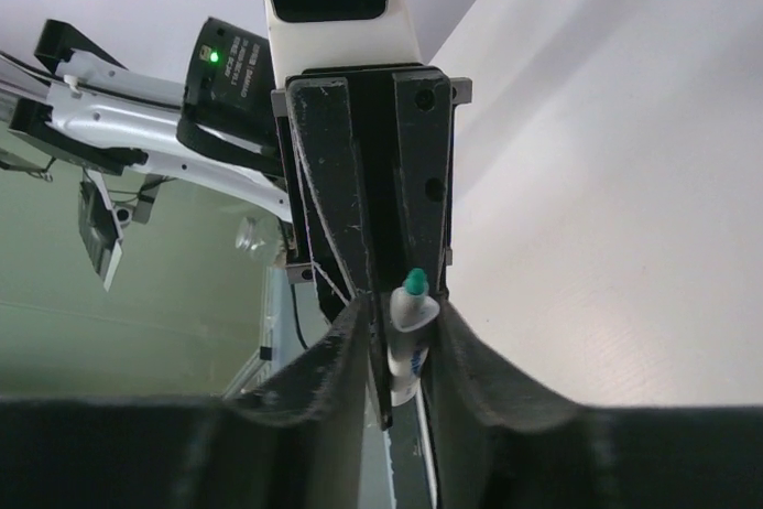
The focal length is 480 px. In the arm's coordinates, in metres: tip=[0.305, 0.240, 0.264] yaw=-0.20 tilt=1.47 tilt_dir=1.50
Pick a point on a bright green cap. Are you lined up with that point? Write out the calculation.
Bright green cap: pixel (417, 288)
Spot straight below the gripper: (745, 402)
Offset right in the picture ≈ 0.032 m, ignoring height (the point only appears left of the landing spot because of the viewpoint)
Offset up in the picture ≈ -0.010 m, ignoring height (the point only appears above the landing spot because of the viewpoint)
Picture right, in the arm's axes = (cos(yaw), sin(yaw)) = (cos(-0.20), sin(-0.20)) = (0.980, -0.199)
Picture up, in the arm's axes = (-sin(yaw), cos(yaw)) = (0.199, 0.980)
Move = offset right × picture right + offset up × picture up = 0.032 × (0.980, -0.199) + (-0.010) × (0.199, 0.980) = (0.029, -0.016) m
Target = tip + move = (0.305, 0.240) + (0.029, -0.016) = (0.334, 0.224) m
Length of the move = √(0.029² + (-0.016)²) = 0.033 m
Lined up (within 0.02 m)? 0.033 ≥ 0.02, so no
